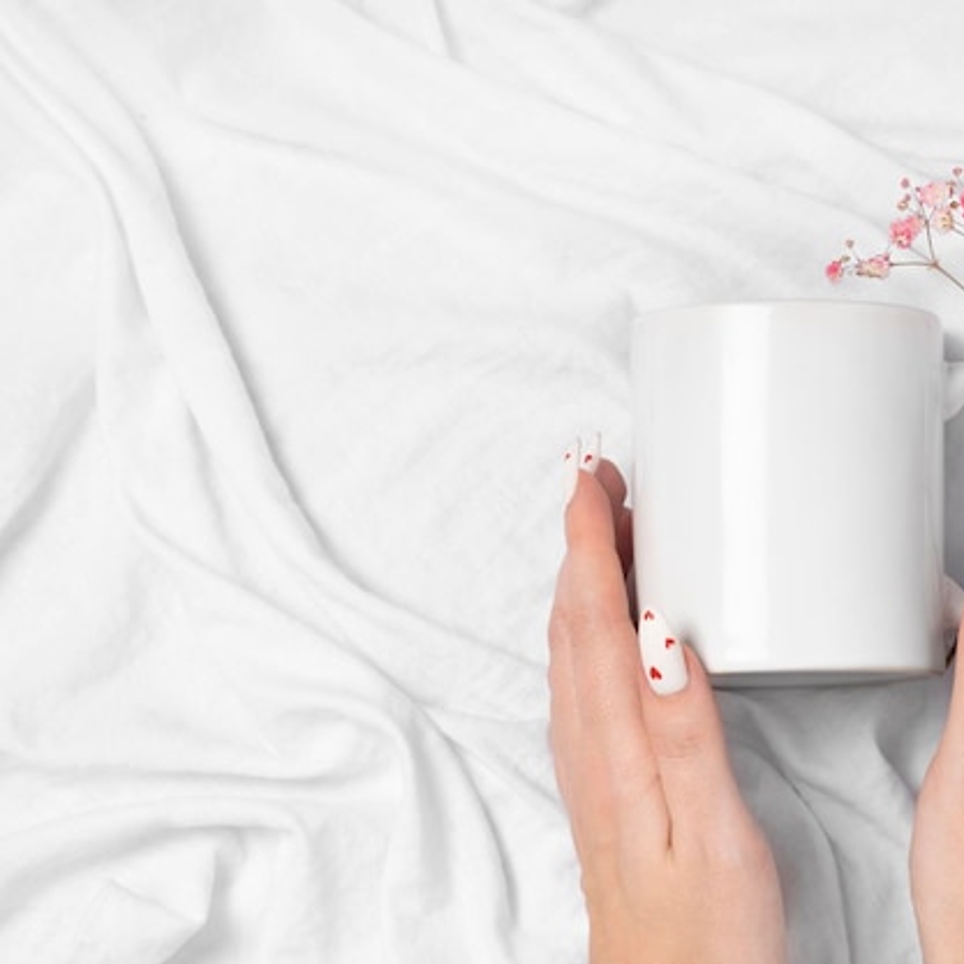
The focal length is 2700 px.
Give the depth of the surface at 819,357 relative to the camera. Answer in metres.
The depth is 0.696 metres.
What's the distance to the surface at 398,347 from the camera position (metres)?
0.808 metres, roughly.
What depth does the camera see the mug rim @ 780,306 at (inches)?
Approximately 27.4 inches.
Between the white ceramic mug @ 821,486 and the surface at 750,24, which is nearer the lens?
The white ceramic mug @ 821,486, it seems.
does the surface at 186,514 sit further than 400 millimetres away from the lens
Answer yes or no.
Yes.
